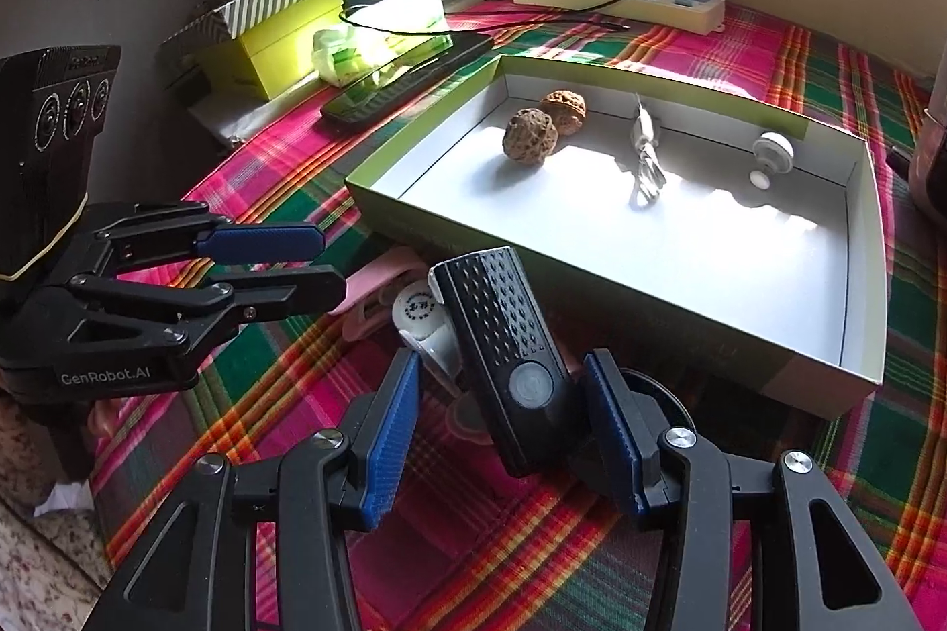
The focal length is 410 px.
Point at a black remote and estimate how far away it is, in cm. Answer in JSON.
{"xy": [529, 399], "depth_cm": 10.6}
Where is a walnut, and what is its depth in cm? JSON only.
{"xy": [529, 139], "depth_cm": 21.6}
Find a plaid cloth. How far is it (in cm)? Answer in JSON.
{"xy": [488, 572], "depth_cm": 10.8}
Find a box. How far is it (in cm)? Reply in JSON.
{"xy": [757, 287], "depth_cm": 15.6}
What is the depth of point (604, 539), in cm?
11.0
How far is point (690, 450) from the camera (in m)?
0.07
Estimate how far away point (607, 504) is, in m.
0.12
